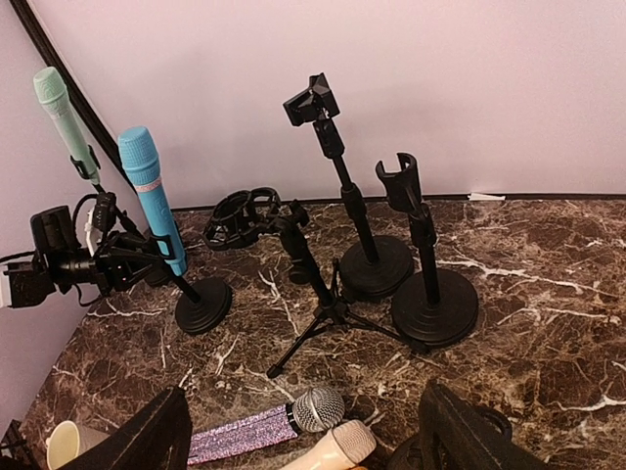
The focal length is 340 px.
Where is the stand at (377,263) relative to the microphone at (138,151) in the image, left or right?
Right
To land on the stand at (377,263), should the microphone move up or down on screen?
Down
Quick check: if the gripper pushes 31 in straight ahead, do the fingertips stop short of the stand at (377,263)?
No
